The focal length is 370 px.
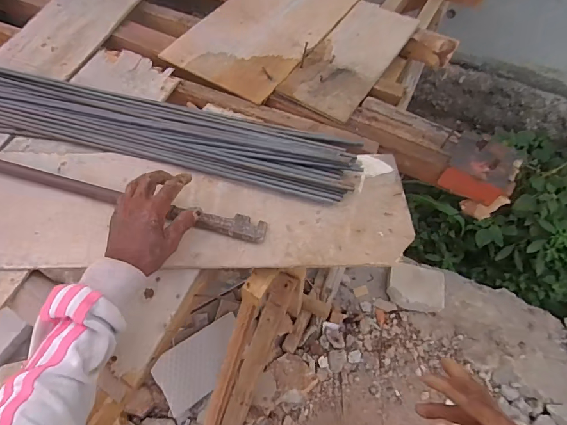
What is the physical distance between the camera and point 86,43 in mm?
761

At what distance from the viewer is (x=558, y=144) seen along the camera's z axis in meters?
1.679

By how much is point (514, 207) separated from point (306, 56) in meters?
1.323

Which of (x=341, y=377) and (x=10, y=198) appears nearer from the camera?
(x=10, y=198)

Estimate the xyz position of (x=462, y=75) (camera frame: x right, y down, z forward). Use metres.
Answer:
(0.770, -0.593, 1.671)

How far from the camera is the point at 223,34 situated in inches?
30.86

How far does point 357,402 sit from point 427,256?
3.140 ft

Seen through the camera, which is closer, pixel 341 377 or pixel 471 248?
pixel 341 377

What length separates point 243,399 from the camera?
1180 millimetres

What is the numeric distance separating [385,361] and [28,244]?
129.0 centimetres

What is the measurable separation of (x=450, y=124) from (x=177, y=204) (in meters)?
1.590

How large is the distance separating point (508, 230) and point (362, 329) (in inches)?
32.10

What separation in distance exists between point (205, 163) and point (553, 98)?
5.601 feet

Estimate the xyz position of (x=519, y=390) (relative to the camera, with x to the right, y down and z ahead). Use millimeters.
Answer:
(851, 646, 1415)

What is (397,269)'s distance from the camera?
153.4 centimetres

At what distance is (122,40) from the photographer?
0.765 metres

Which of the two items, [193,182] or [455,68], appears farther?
[455,68]

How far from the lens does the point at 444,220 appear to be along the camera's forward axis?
1.978 m

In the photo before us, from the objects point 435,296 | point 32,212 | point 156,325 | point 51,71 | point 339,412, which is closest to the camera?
point 156,325

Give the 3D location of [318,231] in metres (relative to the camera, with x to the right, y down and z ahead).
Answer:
(0.051, 0.028, 0.557)

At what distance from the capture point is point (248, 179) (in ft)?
1.940

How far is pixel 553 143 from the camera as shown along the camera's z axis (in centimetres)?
167.6

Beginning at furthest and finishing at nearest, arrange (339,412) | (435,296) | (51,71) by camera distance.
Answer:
(435,296)
(339,412)
(51,71)
